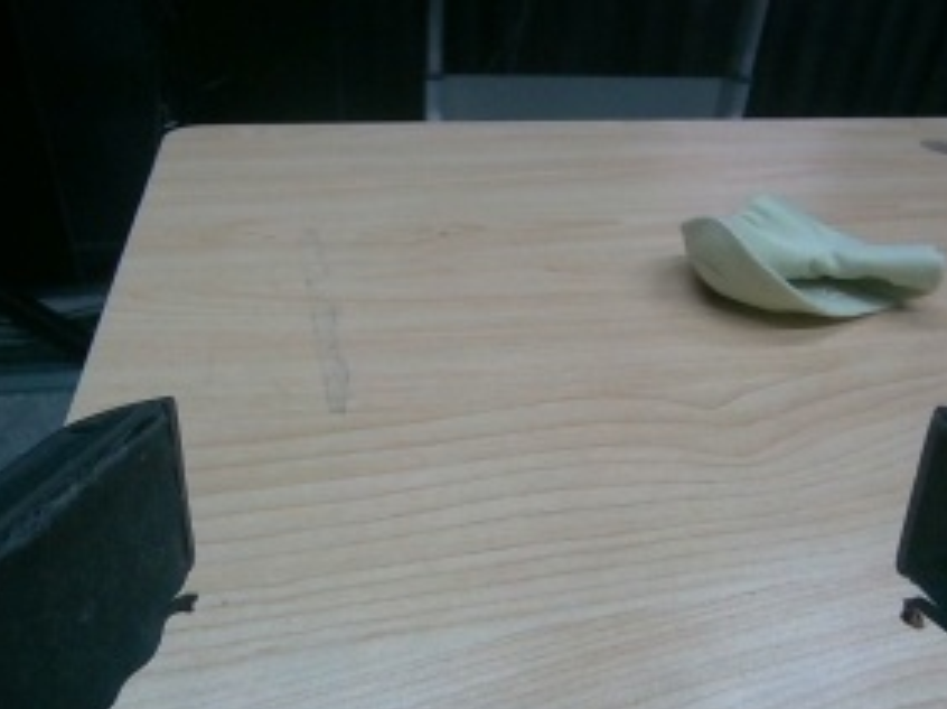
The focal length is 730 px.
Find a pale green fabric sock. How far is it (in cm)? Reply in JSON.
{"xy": [770, 257], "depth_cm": 30.2}
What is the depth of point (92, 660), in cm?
6.8
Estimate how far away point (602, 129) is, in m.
0.544
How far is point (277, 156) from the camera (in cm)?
45.2
